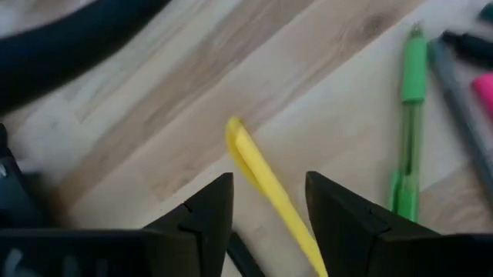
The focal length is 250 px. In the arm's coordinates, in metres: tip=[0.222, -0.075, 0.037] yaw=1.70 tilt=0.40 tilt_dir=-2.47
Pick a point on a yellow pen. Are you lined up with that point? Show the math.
Yellow pen: pixel (269, 188)
Spot straight below the gripper: (282, 169)
Gap right in the picture ≈ -0.009 m
Gap up in the picture ≈ -0.012 m
Picture right, in the arm's axes = (cos(yaw), sin(yaw)) = (cos(1.70), sin(1.70)) = (-0.129, 0.992)
Picture up, in the arm's axes = (-sin(yaw), cos(yaw)) = (-0.992, -0.129)
Move = gap right * picture right + gap up * picture up = -0.009 * (-0.129, 0.992) + (-0.012) * (-0.992, -0.129) = (0.013, -0.007) m
New position = tip + move = (0.222, -0.075) + (0.013, -0.007) = (0.235, -0.082) m
Length of the move = sqrt(0.013^2 + (-0.007)^2) = 0.015 m
Lined up (within 0.02 m)? 0.015 < 0.02, so yes
